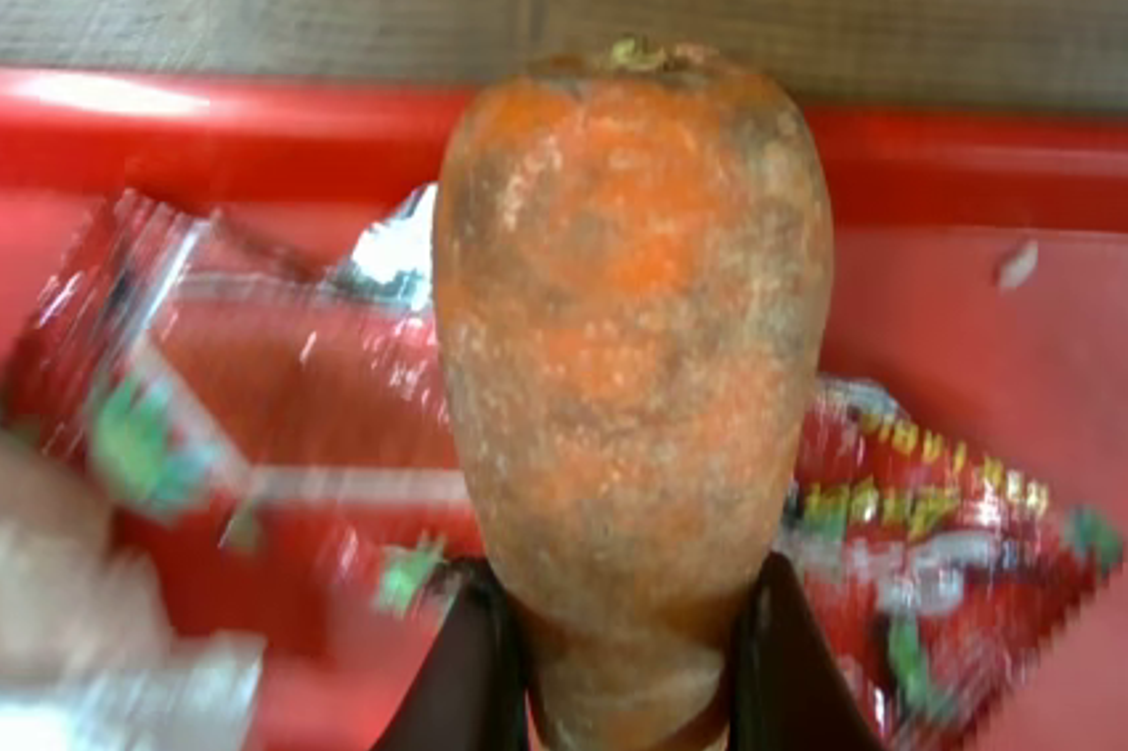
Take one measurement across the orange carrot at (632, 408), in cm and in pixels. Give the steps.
Physical size ≈ 3.1 cm
Opposite edges: (449, 408), (805, 408)
Apparent size = 805 - 449 = 356 px
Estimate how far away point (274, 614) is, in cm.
12.3
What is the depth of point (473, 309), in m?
0.070
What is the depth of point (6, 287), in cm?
11.0
